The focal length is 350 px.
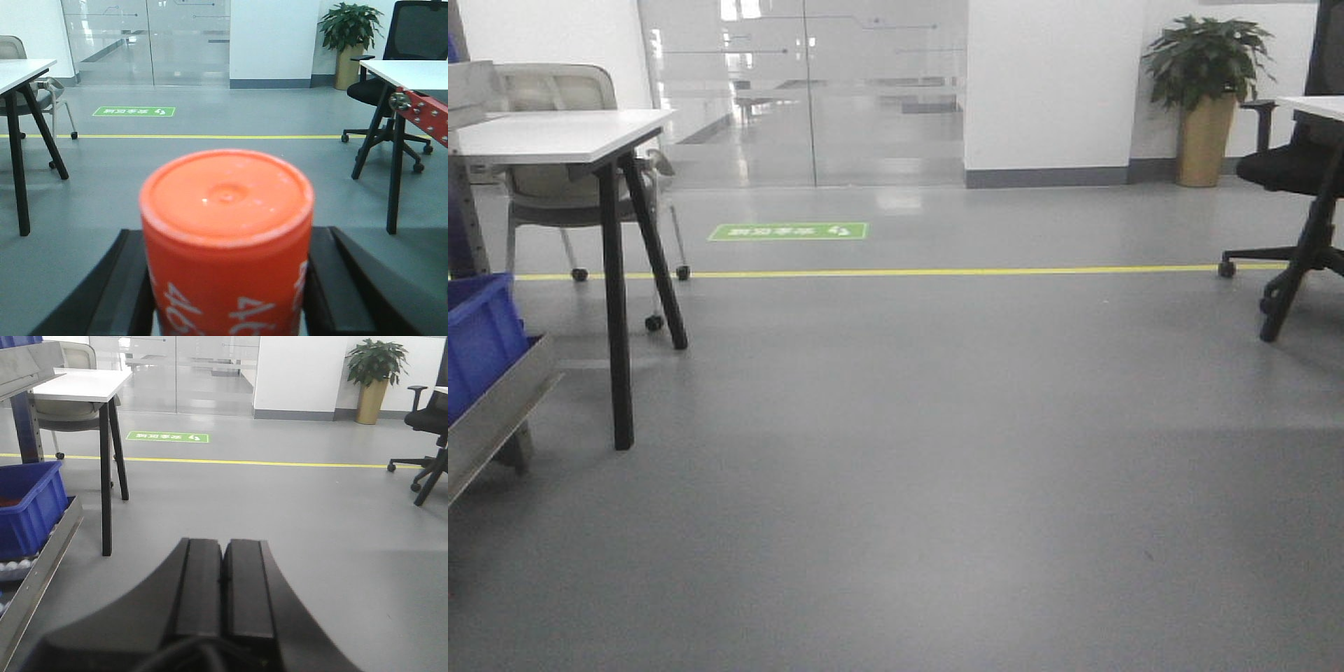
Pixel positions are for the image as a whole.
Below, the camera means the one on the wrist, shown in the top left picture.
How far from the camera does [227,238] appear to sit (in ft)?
0.236

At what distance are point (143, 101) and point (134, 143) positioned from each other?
1157mm

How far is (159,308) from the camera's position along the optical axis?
8.7 centimetres

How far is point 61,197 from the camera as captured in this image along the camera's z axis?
2034 mm

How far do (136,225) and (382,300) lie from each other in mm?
1807

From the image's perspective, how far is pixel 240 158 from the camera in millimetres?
97

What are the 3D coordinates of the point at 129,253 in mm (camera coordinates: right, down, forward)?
(-27, 28, 99)

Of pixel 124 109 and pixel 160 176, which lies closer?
pixel 160 176

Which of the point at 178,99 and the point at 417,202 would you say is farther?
the point at 178,99

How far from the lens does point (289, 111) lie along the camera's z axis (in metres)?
3.411

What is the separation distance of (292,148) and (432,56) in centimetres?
112.9

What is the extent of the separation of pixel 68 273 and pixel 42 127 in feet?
2.921

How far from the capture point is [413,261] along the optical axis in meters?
1.549

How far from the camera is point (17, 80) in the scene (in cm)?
159.8

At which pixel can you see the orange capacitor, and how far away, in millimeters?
(225, 217), 77 millimeters

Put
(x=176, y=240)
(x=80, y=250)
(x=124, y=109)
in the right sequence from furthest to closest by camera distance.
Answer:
(x=124, y=109) → (x=80, y=250) → (x=176, y=240)

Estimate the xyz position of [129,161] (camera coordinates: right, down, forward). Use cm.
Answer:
(-67.2, 3.8, 245.6)

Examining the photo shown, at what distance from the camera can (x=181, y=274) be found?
7.6cm
